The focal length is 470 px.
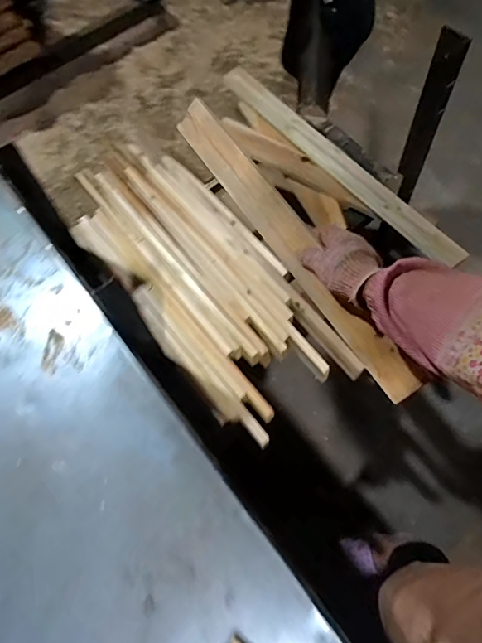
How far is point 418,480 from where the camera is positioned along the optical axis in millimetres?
1151

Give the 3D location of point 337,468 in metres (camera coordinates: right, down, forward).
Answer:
(0.242, 0.369, 1.187)

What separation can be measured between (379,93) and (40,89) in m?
1.15

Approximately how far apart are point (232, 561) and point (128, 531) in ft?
0.39

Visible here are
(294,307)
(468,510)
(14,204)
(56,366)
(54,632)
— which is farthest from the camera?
(468,510)

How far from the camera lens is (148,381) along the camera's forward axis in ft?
1.95

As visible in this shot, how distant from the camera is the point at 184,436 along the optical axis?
566 millimetres

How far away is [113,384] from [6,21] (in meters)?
1.34

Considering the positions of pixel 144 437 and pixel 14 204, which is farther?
pixel 14 204

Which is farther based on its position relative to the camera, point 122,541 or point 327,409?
point 327,409

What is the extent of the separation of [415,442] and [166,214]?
2.643ft

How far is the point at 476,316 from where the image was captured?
408mm

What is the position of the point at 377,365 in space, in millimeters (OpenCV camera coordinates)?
(181, 59, 628)

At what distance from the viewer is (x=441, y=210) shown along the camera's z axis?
1.44 meters

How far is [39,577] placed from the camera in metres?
0.52

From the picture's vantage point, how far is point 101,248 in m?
0.86

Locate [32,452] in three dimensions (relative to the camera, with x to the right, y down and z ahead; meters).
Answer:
(-0.250, 0.158, 0.569)

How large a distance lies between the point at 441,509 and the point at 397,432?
0.20 metres

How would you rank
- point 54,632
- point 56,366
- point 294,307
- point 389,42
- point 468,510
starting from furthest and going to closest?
point 389,42, point 468,510, point 294,307, point 56,366, point 54,632

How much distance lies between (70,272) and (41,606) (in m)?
0.40

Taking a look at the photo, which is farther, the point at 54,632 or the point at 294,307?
the point at 294,307

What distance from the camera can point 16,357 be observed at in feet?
2.02

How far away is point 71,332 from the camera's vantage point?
62.3 cm
